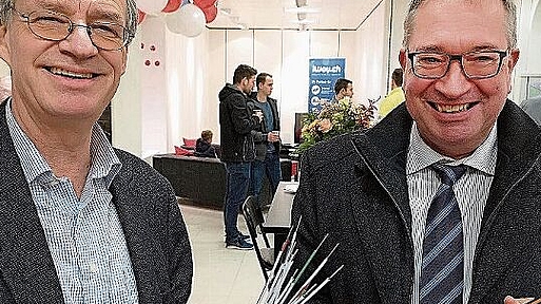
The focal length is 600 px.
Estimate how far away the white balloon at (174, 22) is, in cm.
664.5
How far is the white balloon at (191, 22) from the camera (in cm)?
658.2
